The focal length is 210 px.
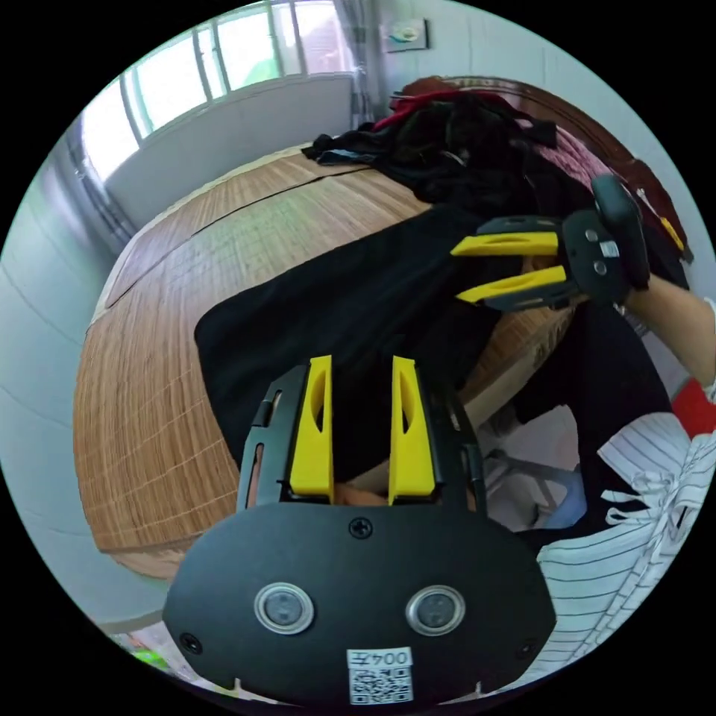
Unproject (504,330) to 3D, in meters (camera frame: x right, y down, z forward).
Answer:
(0.232, -0.055, 0.295)

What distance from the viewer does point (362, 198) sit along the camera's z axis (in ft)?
1.654

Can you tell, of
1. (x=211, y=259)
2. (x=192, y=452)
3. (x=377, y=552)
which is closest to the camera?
(x=377, y=552)

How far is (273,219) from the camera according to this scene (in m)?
0.483

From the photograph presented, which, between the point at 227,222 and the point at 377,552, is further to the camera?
the point at 227,222

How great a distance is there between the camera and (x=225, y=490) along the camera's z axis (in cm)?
22.9

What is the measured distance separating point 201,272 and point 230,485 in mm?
508

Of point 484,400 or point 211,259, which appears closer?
point 484,400

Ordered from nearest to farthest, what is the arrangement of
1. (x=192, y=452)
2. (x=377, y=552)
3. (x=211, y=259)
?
(x=377, y=552) < (x=192, y=452) < (x=211, y=259)

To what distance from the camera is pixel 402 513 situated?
1.95 inches

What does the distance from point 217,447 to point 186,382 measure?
0.146 m

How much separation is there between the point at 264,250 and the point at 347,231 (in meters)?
0.201

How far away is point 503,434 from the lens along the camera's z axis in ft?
2.562

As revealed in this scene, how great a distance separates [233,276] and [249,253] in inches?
3.07

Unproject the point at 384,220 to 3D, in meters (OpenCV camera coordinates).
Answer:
(0.055, -0.354, 0.445)

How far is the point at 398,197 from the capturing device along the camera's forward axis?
1.642 ft

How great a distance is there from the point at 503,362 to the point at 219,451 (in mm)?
444

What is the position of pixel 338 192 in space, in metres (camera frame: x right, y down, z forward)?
(-0.075, -0.543, 0.530)

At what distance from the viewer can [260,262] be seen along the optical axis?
1.333 feet

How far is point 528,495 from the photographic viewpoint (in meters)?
0.700

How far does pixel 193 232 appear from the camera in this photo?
0.534 m

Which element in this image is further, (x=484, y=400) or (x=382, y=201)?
(x=382, y=201)

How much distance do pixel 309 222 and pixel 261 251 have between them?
147 millimetres
